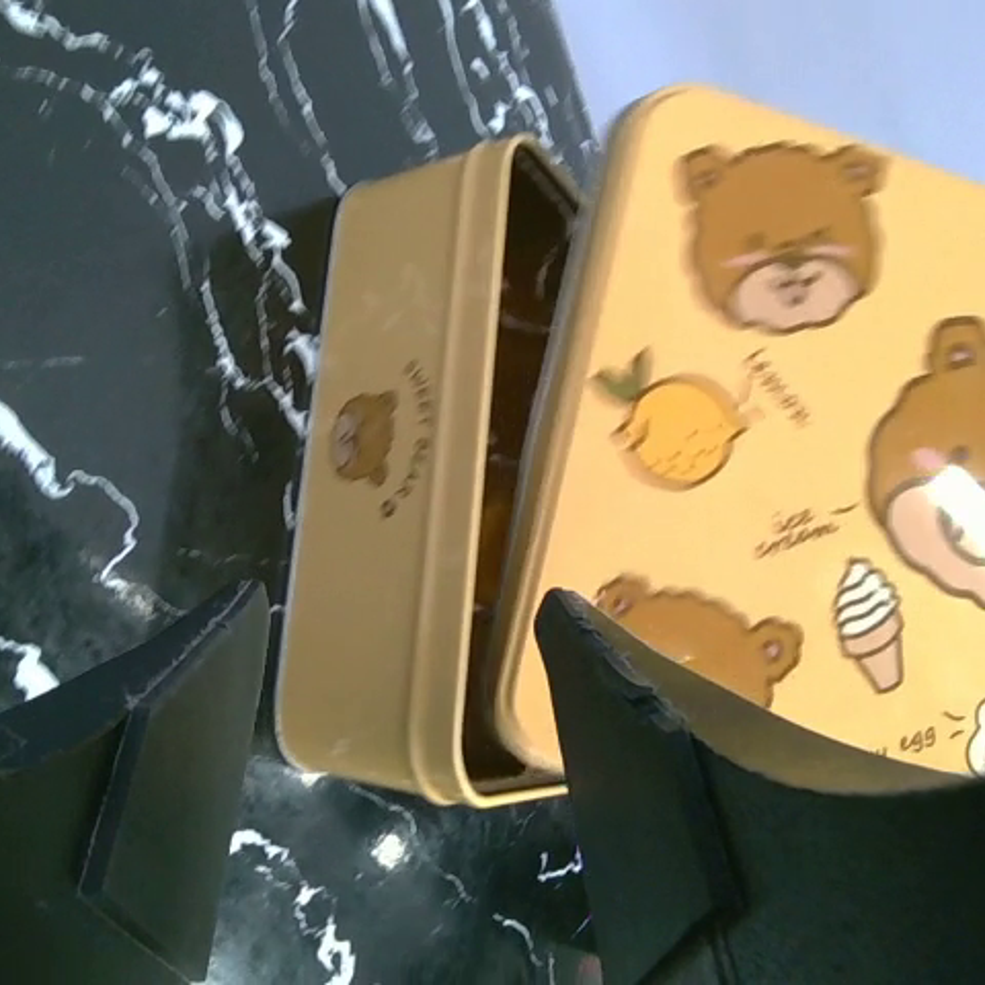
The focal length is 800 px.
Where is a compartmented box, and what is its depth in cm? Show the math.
Position in the image: (440, 353)
Opposite edges: (417, 792), (444, 161)
Size in pixels = sqrt((444 - 417)^2 + (792 - 161)^2) = 632 px
Real size ≈ 16.0 cm
Depth = focal length * real size / size in pixels = 800 * 16.0 / 632 = 20.3 cm
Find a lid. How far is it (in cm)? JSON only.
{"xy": [809, 497], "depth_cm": 21.0}
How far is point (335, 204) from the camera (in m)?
0.24
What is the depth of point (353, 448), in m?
0.20
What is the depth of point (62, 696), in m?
0.09
